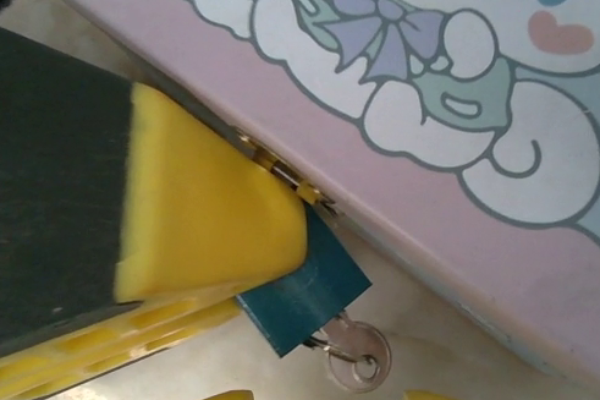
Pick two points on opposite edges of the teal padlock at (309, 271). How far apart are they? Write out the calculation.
Real span ≈ 2.3 cm
Edge pixels: (253, 321), (341, 243)
Apparent span = sqrt((341 - 253)^2 + (321 - 243)^2) = 118 px
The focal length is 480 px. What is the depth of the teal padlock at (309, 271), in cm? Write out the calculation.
Distance = focal length * real span / apparent span = 480 * 2.3 / 118 = 9.4 cm
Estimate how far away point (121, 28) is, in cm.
7.9
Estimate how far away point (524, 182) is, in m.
0.069
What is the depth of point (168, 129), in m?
0.074
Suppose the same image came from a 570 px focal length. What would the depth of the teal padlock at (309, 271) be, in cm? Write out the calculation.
Distance = focal length * real span / apparent span = 570 * 2.3 / 118 = 11.1 cm
